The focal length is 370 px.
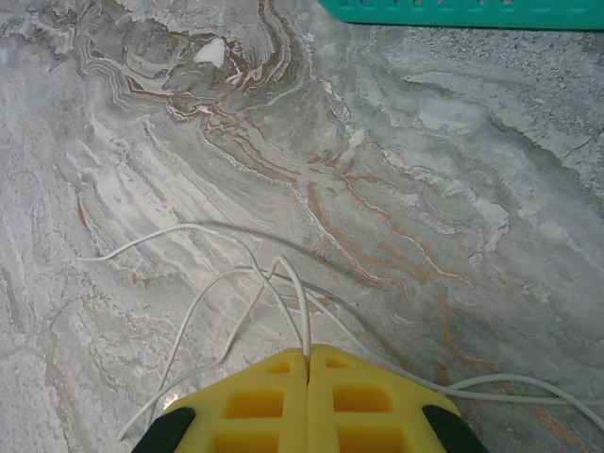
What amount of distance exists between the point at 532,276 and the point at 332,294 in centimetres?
6.6

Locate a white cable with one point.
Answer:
(304,311)

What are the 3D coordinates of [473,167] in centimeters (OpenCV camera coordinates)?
(6.2, -2.2, 13.4)

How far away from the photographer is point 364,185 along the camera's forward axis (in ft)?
0.479

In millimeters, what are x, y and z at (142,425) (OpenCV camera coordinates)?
(-64, 79, 146)

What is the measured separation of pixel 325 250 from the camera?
143mm

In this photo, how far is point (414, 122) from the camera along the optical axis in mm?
147

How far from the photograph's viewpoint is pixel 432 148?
0.141 meters

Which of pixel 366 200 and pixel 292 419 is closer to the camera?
pixel 292 419

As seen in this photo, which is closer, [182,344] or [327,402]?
[327,402]

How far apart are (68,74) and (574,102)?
0.283m

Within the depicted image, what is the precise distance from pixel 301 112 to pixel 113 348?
0.442 ft

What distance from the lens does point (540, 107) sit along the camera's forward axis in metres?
0.132

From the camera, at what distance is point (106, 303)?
0.171m

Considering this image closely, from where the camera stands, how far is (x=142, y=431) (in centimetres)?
14.5

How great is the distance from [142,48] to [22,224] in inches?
4.95

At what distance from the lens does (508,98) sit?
0.451 feet

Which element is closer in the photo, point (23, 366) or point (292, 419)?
point (292, 419)
